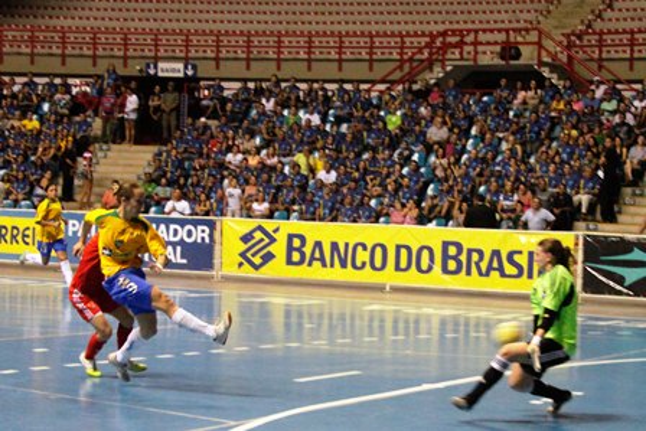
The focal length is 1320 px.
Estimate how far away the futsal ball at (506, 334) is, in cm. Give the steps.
Edges: (492, 333), (523, 333)
True span ≈ 27.3 cm
Span in pixels = 523 - 492 = 31 px
Depth = focal length * true span / span in pixels = 1320 * 27.3 / 31 = 1162.5 cm
